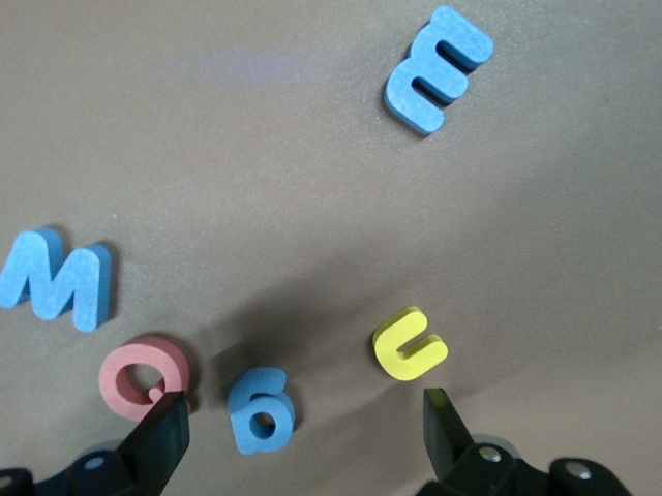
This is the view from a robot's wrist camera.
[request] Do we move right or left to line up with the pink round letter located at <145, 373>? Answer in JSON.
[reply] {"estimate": "left"}
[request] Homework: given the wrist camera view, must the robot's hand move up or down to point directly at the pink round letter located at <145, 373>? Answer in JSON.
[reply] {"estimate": "up"}
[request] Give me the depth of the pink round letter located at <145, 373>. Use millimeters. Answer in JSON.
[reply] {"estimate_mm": 159}
